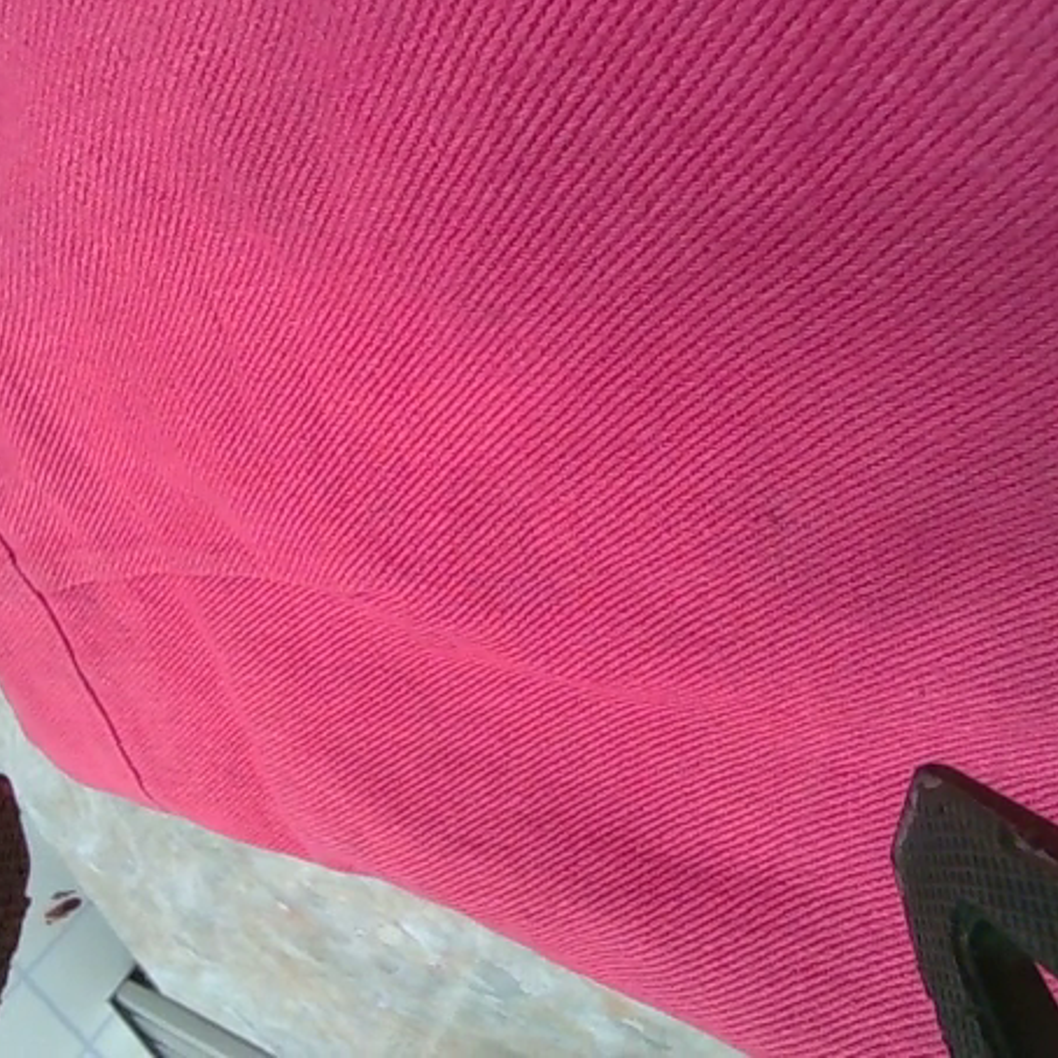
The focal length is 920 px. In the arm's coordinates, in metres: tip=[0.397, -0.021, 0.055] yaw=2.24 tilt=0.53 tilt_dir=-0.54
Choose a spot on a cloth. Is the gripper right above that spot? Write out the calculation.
Cloth: pixel (523, 415)
Spot straight below the gripper: (616, 567)
Error right in the picture ~ -0.014 m
Error up in the picture ~ 0.021 m
Picture right, in the arm's axes = (cos(yaw), sin(yaw)) = (cos(2.24), sin(2.24)) = (-0.620, 0.784)
Picture up, in the arm's axes = (-sin(yaw), cos(yaw)) = (-0.784, -0.620)
Move = error right * picture right + error up * picture up = -0.014 * (-0.620, 0.784) + 0.021 * (-0.784, -0.620) = (-0.008, -0.024) m
Target = tip + move = (0.397, -0.021) + (-0.008, -0.024) = (0.389, -0.045) m
Length of the move = sqrt((-0.008)**2 + (-0.024)**2) = 0.025 m
Lined up (within 0.02 m)? 0.025 >= 0.02, so no
